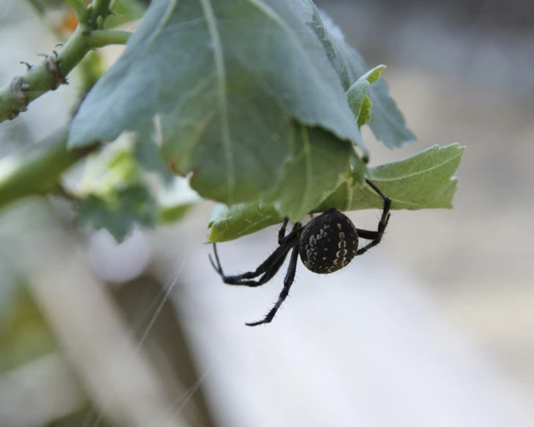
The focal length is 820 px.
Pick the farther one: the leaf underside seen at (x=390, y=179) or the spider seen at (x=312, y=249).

the spider

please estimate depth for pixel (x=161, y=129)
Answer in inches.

~4.3 inches

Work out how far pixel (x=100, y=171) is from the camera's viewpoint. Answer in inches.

~8.1 inches

